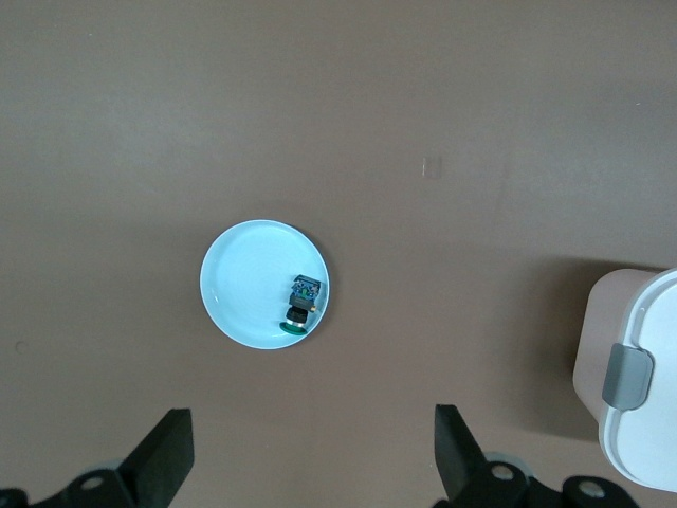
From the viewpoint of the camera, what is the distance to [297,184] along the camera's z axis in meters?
0.565

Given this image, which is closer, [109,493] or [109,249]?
[109,493]

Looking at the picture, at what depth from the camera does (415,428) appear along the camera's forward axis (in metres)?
0.601

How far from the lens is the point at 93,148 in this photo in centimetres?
58.7

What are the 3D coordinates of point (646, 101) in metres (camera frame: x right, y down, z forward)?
(0.379, -0.196, 0.505)

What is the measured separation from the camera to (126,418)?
64.9 cm

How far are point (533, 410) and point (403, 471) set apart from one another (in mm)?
211

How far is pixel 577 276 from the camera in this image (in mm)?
546

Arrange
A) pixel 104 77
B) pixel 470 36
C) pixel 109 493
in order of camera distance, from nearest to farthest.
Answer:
pixel 109 493 < pixel 470 36 < pixel 104 77

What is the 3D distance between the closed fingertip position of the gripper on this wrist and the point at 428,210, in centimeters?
42.8

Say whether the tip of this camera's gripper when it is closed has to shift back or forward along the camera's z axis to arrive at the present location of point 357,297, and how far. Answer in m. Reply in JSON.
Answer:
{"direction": "forward", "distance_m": 0.416}

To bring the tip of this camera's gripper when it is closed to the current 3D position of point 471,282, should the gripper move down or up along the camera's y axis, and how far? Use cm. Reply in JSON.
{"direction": "up", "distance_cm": 3.0}

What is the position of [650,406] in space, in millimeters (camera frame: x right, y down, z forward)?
(321, 155, 424)

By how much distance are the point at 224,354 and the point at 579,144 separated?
0.568m

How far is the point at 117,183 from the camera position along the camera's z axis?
0.591 meters

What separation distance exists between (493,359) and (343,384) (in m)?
0.217

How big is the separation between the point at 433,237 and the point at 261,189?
0.245 meters

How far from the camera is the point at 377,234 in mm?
564

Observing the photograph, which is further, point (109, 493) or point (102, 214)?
point (102, 214)

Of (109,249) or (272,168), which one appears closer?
(272,168)

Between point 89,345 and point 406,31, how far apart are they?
651 mm

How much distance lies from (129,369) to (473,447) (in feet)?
2.120

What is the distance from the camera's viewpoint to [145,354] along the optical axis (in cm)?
62.8

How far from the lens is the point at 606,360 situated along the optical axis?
18.03 inches

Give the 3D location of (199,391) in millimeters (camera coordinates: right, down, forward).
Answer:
(-219, 204, 628)

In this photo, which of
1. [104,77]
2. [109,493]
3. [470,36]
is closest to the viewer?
[109,493]

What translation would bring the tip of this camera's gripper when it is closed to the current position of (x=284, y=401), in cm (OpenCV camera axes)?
(-7.7, 15.3, 45.2)
